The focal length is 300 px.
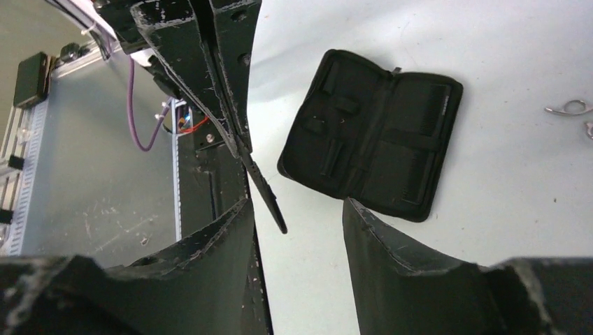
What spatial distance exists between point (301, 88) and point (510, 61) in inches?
12.24

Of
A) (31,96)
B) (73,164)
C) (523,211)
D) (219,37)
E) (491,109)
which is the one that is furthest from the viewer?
(31,96)

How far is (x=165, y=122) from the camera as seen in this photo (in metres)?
0.57

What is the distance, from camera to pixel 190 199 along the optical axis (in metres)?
0.49

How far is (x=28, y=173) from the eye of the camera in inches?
24.91

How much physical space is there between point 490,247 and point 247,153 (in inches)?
12.42

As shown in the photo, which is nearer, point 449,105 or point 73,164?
point 449,105

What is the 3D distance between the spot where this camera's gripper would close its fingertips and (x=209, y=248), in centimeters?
7.0

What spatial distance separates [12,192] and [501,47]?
0.94 meters

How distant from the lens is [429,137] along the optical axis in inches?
16.06

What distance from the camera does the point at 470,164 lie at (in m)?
0.39

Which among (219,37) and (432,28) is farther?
(432,28)

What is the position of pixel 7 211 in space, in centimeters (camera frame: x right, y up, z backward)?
(-58.3, -8.6, -59.5)

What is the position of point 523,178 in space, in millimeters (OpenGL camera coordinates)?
(278, -12, -368)

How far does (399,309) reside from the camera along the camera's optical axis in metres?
0.07

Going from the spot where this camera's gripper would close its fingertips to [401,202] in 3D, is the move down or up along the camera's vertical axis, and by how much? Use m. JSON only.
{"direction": "down", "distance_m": 0.027}

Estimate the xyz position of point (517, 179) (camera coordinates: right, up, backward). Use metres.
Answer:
(0.272, -0.013, -0.369)

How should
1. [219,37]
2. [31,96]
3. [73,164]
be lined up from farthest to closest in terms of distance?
[31,96]
[73,164]
[219,37]

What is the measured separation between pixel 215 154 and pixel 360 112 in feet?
0.81

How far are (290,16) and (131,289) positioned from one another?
0.62m

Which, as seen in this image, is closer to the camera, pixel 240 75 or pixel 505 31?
pixel 240 75

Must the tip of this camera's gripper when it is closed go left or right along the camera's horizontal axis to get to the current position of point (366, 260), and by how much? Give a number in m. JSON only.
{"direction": "right", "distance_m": 0.022}

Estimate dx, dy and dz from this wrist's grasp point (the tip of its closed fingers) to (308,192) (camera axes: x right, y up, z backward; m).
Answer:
(0.014, -0.017, -0.293)

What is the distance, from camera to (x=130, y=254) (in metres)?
0.49

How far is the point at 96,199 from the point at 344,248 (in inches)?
18.26

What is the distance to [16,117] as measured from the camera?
699mm

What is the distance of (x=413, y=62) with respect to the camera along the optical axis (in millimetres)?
470
